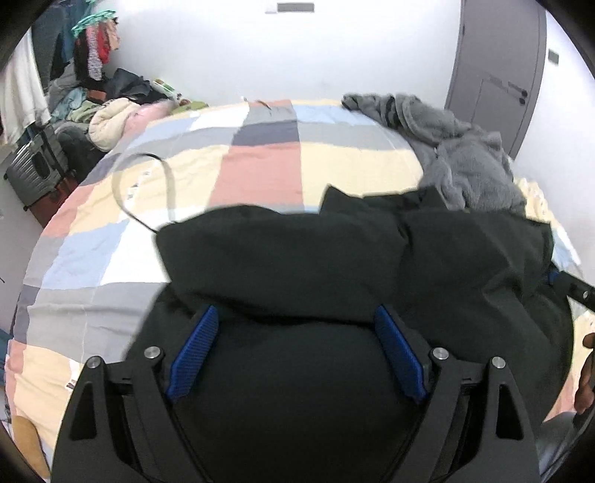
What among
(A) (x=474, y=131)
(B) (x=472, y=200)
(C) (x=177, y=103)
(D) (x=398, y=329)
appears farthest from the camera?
(C) (x=177, y=103)

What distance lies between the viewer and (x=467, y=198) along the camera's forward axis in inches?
14.69

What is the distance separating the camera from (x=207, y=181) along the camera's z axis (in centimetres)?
43.1

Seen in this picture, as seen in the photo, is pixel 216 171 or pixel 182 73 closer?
pixel 216 171

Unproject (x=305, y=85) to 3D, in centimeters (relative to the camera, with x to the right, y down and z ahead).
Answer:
(8.1, -121.8, 142.8)

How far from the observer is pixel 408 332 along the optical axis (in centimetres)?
7.8

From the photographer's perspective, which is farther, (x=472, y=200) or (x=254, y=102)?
(x=254, y=102)

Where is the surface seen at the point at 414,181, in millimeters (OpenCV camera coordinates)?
(257, -138, 430)

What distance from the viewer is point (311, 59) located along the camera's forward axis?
1.260 m

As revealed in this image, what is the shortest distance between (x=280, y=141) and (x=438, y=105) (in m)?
1.913

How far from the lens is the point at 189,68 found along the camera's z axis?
47.17 inches

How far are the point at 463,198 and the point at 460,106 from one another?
1.722 meters

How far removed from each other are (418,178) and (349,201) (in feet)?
0.855

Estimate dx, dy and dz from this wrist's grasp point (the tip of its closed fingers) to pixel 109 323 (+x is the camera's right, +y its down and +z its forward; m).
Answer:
(-0.269, 0.079, 0.104)

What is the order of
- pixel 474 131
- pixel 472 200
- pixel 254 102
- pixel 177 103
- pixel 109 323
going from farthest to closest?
pixel 177 103 > pixel 254 102 > pixel 474 131 > pixel 472 200 > pixel 109 323

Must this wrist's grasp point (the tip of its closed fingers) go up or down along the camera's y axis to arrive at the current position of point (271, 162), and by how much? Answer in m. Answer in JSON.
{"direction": "up", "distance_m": 0.215}

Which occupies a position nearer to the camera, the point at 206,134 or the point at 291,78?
the point at 206,134

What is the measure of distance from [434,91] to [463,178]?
1777 millimetres

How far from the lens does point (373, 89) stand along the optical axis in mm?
1442

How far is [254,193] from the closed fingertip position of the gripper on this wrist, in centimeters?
31.0

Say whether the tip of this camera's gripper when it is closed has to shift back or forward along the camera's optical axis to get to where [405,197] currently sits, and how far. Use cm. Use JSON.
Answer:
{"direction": "forward", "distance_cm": 17.4}

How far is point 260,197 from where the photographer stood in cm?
39.7

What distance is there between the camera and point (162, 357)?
0.065m

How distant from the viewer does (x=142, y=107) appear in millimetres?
1099

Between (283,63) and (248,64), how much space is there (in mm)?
262

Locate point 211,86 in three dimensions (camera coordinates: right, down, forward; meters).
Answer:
(-0.640, -1.218, 1.348)

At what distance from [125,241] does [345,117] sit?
697 mm
